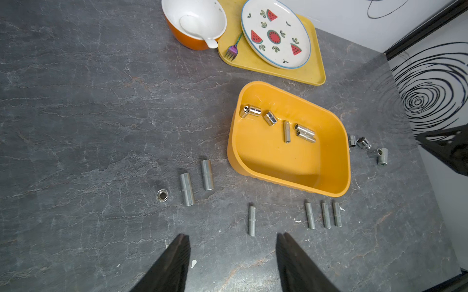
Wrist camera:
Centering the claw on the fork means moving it 0.00 meters to the left and 0.10 meters up.
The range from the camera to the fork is 0.36 meters.
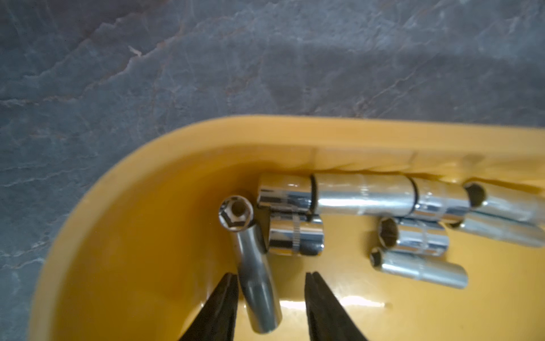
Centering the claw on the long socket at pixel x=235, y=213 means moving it 0.02 meters to the left and 0.03 meters up.
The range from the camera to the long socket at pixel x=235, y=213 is 0.09 meters.
